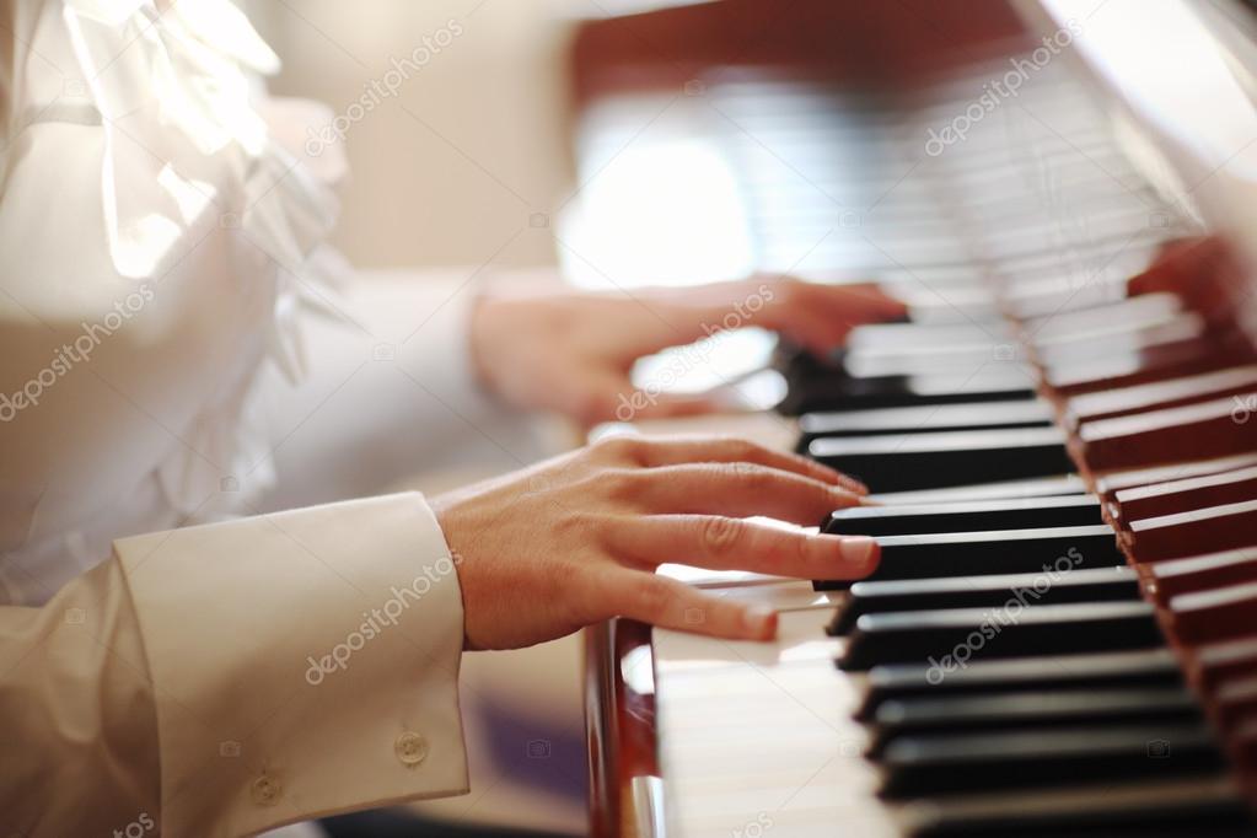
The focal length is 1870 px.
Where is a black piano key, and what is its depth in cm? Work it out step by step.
Location: (1046, 758)
Opposite edges: (885, 768), (1217, 747)
Span in pixels = √((1217 - 885)² + (768 - 747)²) = 333 px
Physical span ≈ 9.2 cm
Depth = focal length × physical span / span in pixels = 1870 × 9.2 / 333 = 51.7 cm
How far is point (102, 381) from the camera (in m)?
0.690
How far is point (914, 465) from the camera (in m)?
0.674
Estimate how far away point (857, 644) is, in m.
0.573
